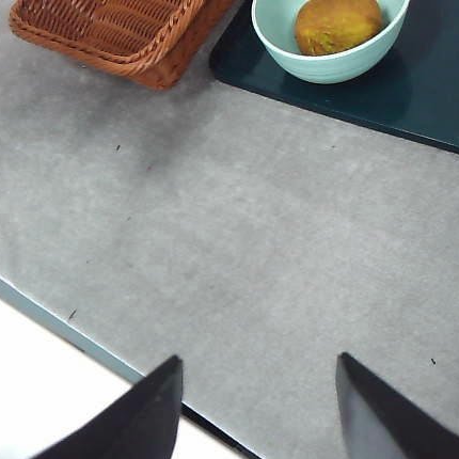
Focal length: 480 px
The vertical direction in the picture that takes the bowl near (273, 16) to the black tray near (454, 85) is down.
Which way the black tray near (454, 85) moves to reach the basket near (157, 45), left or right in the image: left.
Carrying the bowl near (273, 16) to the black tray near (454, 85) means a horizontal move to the right in the frame.
